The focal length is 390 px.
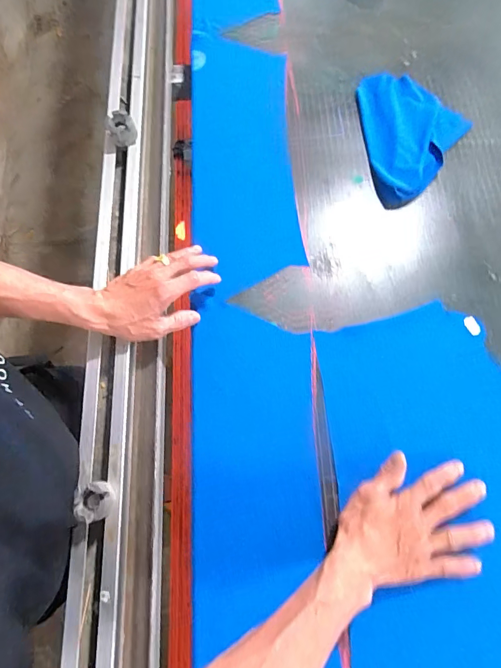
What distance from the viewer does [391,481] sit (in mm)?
414

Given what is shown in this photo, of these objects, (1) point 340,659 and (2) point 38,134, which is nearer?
(1) point 340,659

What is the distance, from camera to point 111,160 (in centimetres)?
54.4

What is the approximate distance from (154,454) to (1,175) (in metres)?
1.362

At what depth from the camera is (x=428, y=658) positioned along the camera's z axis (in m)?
0.394

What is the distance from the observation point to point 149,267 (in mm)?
468

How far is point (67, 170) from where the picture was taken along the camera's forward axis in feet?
4.964

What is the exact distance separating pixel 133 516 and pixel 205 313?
25.1 cm

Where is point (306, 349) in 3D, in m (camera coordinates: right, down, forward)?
(0.071, 0.019, 0.494)

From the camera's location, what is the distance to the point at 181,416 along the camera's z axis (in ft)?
2.392

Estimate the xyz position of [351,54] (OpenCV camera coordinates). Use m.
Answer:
(0.157, -0.434, 0.602)

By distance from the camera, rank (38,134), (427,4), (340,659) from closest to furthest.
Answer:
(340,659) < (427,4) < (38,134)

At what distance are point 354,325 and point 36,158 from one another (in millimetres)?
1561

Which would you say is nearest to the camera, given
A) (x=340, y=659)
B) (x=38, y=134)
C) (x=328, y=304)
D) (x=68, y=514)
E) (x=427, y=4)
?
(x=68, y=514)

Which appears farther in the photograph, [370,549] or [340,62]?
[340,62]

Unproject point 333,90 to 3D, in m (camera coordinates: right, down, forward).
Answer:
(0.127, -0.375, 0.595)

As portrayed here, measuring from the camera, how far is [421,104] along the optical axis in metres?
0.566

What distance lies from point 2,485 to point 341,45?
722 millimetres

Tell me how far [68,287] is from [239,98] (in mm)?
418

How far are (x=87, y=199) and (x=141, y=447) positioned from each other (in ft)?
4.323

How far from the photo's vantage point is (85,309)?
0.420m

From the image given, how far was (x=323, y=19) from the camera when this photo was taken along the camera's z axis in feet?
2.040

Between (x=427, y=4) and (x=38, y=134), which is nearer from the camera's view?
(x=427, y=4)
